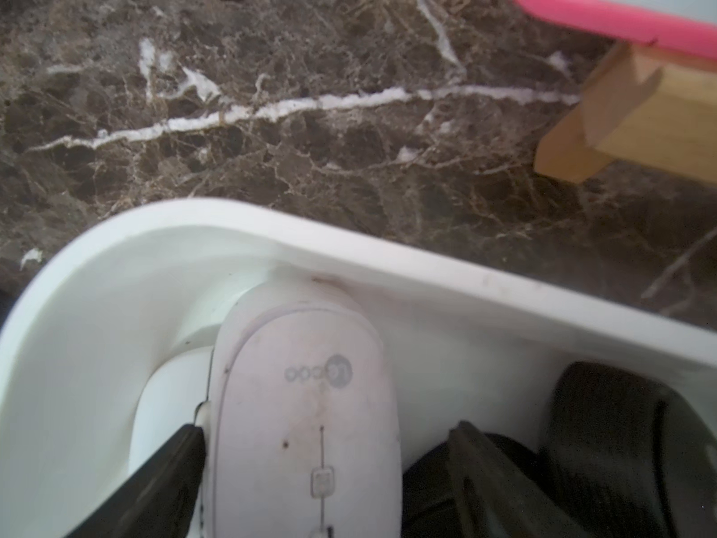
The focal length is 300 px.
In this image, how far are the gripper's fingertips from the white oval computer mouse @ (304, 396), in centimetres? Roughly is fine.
Looks like 3 centimetres.

